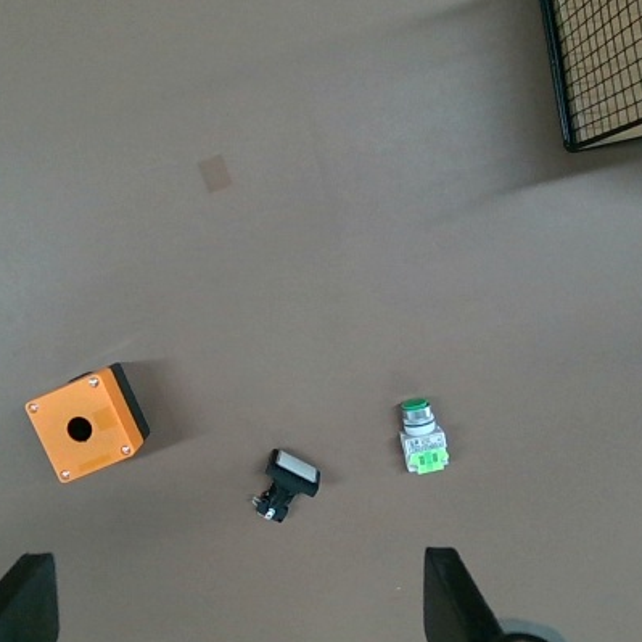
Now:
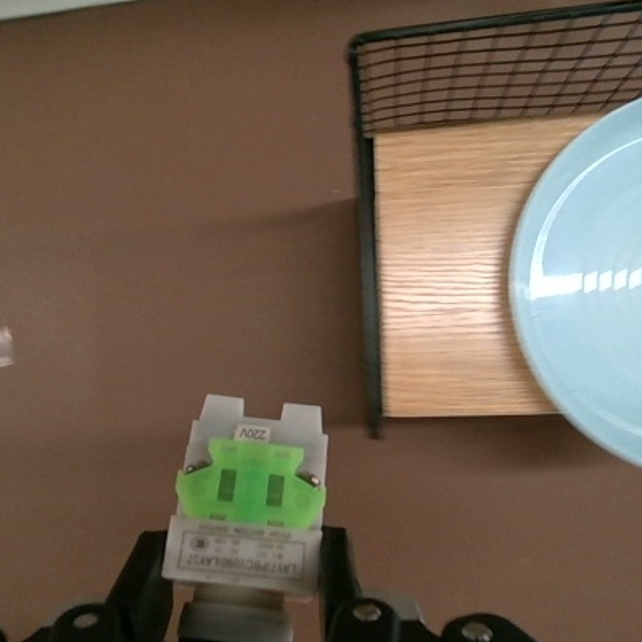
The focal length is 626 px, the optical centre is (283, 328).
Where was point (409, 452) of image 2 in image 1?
[602, 193]
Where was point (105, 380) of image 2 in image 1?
[327, 183]
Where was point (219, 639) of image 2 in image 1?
moved
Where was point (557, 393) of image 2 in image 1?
out of view
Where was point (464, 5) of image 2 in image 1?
out of view
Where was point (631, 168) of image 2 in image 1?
out of view
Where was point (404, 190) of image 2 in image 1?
out of view
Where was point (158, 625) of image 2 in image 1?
on the gripper
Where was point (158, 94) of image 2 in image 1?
out of view
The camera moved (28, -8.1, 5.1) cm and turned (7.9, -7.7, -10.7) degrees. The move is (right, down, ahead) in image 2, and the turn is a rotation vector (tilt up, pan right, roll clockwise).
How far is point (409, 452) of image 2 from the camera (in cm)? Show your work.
In image 1: (602, 193)
Lens distortion: small
Corrected for the turn = (602, 193) rotated by (-7.9, 7.7, 10.7) degrees = (724, 347)
Parallax in x = 724 - 409 = 315 px
Pixels from centre = 724 - 283 = 441 px
Depth = (focal length · move right - pixels from centre · move ahead) / parallax = (626 · 28 - 441 · 5.1) / 315 = (17528 - 2249.1) / 315 = 15278.9 / 315 = 48.5 cm
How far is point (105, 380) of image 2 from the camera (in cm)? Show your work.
In image 1: (327, 183)
Lens distortion: small
Corrected for the turn = (327, 183) rotated by (-7.9, 7.7, 10.7) degrees = (429, 288)
Parallax in x = 429 - 105 = 324 px
Pixels from centre = 429 - 283 = 146 px
Depth = (focal length · move right - pixels from centre · move ahead) / parallax = (626 · 28 - 146 · 5.1) / 324 = (17528 - 744.6) / 324 = 16783.4 / 324 = 51.8 cm
